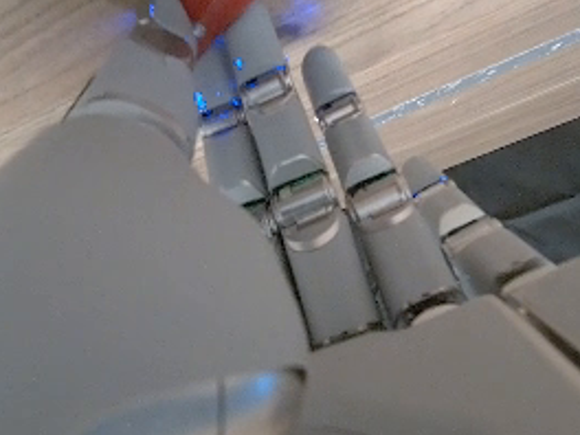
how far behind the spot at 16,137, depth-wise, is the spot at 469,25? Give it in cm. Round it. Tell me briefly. Roughly 4 cm farther from the camera.
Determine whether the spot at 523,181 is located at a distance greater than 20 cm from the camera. Yes.
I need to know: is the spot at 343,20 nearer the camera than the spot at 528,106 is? Yes.
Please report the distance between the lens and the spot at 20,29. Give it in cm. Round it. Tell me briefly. 13 cm from the camera.
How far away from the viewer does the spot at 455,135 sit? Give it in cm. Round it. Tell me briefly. Around 40 cm.
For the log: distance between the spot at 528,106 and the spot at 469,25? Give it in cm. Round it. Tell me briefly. It's about 21 cm.
